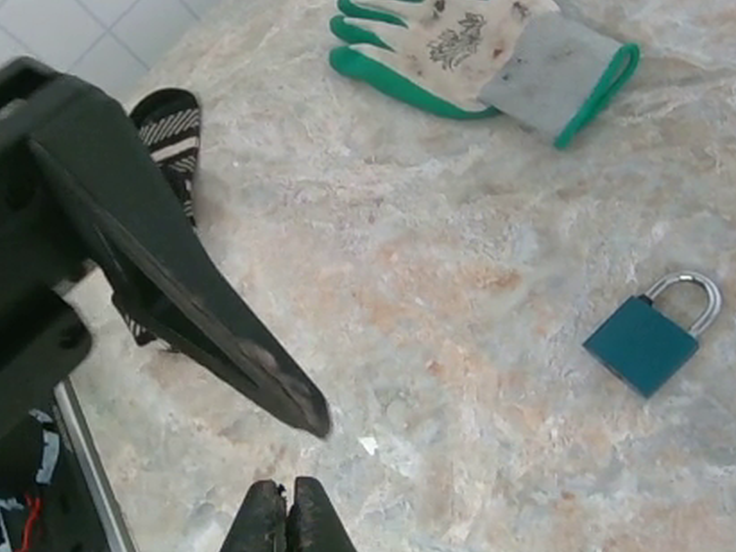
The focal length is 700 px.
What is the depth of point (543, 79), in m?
0.406
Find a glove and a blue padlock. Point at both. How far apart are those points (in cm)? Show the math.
Glove: at (453, 54), depth ≈ 45.5 cm
Blue padlock: at (636, 343), depth ≈ 32.8 cm
Gap in the image plane ≈ 18.1 cm
Depth gap = 45.5 - 32.8 = 12.7 cm
Distance = √(gap in the image plane² + depth gap²) = √(18.1² + 12.7²) = 22.1 cm
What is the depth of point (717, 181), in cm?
35.0
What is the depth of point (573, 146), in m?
0.400
